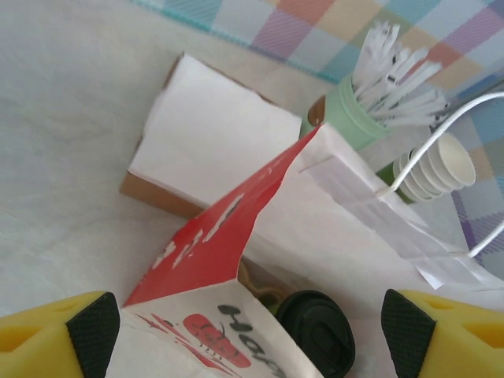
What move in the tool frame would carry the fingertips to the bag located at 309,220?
right: 51 mm / down: 64 mm / forward: 154 mm
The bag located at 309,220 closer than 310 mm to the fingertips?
yep
